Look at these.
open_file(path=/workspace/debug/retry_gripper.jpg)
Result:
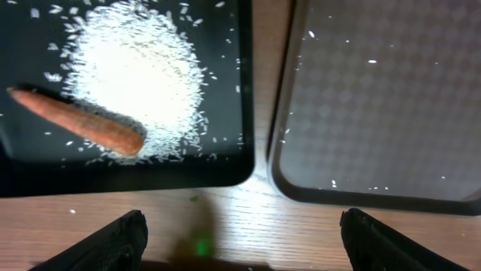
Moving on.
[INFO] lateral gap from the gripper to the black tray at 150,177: left: 0.10 meters
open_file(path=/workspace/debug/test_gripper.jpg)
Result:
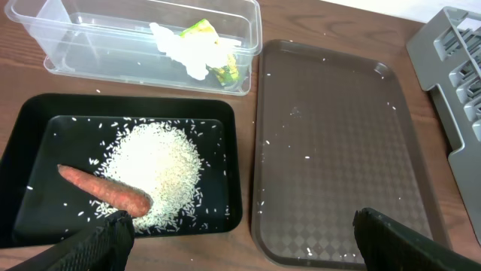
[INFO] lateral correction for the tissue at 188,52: left: 0.08 meters
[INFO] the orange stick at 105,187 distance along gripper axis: 0.16 meters
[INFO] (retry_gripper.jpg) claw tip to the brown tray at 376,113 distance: 0.23 meters
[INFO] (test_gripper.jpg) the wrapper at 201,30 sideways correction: left: 0.07 meters
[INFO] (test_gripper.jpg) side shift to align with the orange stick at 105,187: left: 0.16 meters
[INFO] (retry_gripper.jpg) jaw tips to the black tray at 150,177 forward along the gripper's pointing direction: 0.14 meters
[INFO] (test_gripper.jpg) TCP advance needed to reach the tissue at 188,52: 0.29 meters
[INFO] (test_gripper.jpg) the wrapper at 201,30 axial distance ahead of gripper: 0.38 meters
